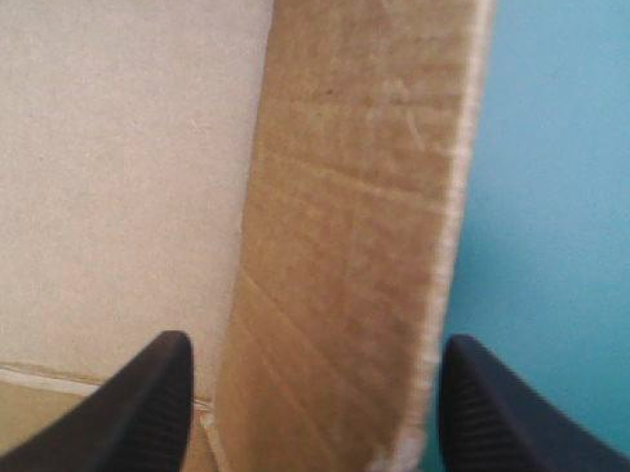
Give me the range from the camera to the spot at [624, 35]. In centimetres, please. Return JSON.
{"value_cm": 19.5}
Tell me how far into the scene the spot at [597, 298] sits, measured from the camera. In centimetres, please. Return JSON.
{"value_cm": 20.5}
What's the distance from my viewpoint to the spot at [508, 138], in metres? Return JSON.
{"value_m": 0.201}
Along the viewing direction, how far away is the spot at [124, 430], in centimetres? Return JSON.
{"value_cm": 8.5}
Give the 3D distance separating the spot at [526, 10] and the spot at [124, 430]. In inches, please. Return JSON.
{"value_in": 6.8}
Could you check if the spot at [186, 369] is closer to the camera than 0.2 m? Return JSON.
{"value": true}
